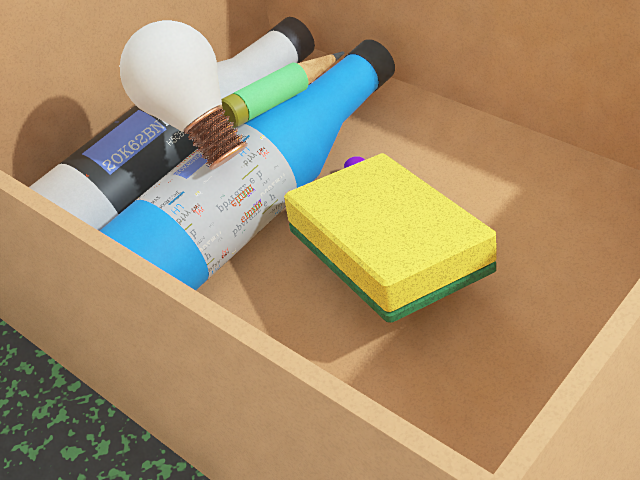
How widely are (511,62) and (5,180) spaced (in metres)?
0.317

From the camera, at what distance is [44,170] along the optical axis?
1.900ft

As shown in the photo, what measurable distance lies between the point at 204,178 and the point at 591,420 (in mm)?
285

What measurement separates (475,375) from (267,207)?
152mm

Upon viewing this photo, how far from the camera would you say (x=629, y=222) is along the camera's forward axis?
1.672ft

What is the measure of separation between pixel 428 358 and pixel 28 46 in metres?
0.293

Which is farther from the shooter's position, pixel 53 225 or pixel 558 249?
pixel 558 249

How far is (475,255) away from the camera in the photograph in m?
0.451

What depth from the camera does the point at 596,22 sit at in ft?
1.597

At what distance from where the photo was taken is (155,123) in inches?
21.41

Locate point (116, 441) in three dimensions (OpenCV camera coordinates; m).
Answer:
(-0.105, 0.104, 0.468)

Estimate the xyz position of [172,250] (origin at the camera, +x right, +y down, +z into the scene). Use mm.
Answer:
(-78, 6, 482)

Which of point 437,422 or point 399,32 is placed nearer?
point 437,422

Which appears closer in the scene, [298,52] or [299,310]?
[299,310]

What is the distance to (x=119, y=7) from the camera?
0.573 m

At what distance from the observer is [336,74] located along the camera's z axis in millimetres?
569

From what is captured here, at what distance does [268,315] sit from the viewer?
0.505m
